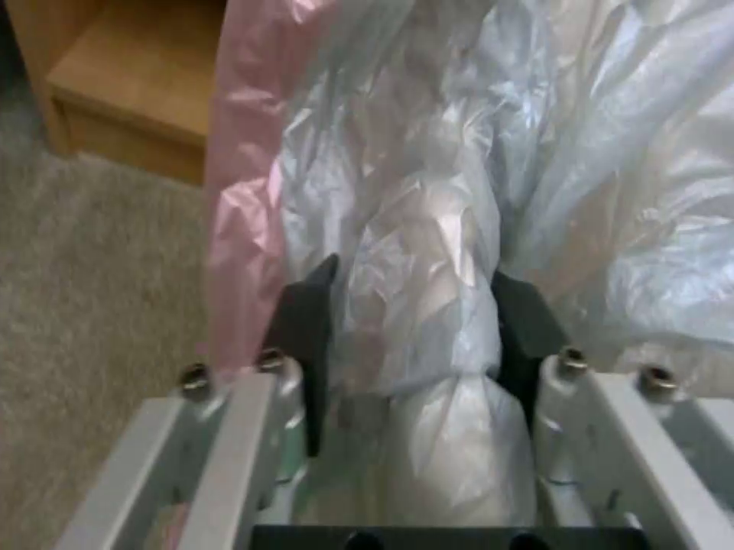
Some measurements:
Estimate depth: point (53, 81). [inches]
14.0 in
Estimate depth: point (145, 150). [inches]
15.9 in
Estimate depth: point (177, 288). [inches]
15.2 in
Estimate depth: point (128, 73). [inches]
15.2 in
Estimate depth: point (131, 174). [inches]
16.5 in
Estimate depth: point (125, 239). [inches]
15.3 in
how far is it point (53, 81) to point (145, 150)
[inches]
3.4 in
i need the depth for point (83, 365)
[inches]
13.1 in
